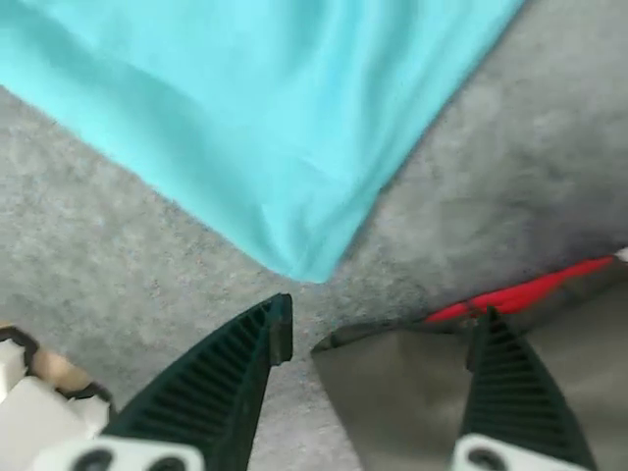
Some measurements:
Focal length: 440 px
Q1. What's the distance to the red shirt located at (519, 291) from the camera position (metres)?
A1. 0.204 metres

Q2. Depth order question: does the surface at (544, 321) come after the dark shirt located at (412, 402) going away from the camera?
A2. no

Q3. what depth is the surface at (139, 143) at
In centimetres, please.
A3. 18.8 centimetres

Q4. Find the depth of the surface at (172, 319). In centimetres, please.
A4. 23.1 centimetres

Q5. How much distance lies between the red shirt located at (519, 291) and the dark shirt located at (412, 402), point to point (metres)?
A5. 0.072 metres

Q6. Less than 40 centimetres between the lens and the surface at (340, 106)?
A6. yes

